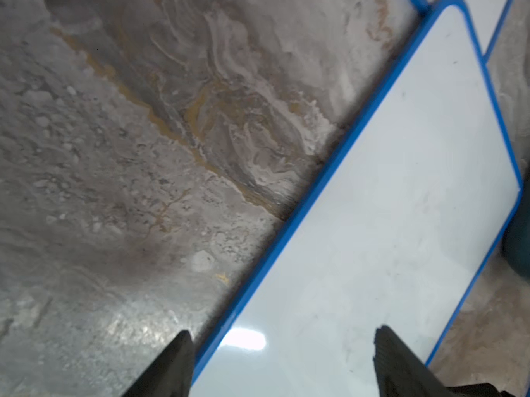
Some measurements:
Straight-line range from the fingertips to the whiteboard at (377, 254): 0.109 metres.
